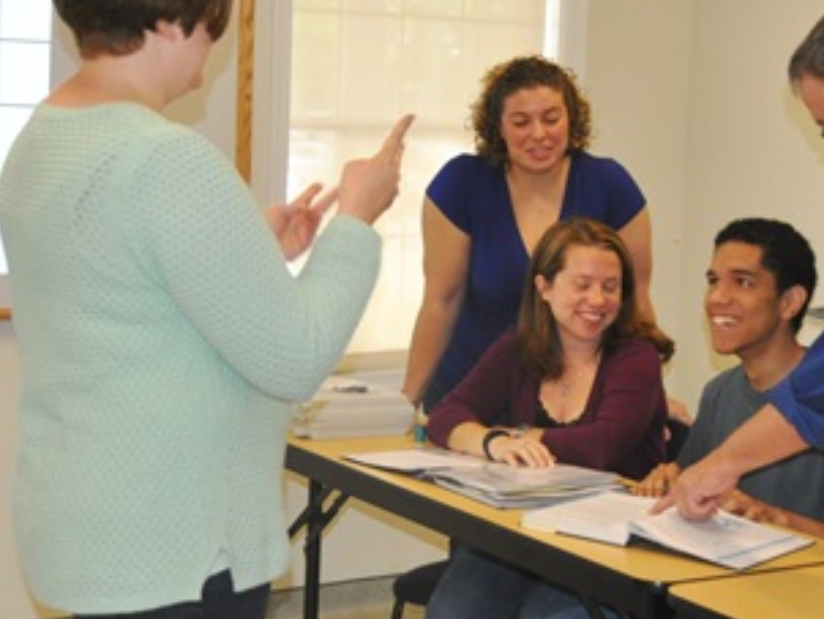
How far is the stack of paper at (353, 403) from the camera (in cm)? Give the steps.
Endpoints: (293, 419), (415, 413)
True size ≈ 25.8 cm
Size in pixels = √((415 − 293)² + (419 − 413)²) = 122 px
Focal length ≈ 1640 px
Depth = focal length × true size ÷ size in pixels = 1640 × 25.8 ÷ 122 = 346.8 cm
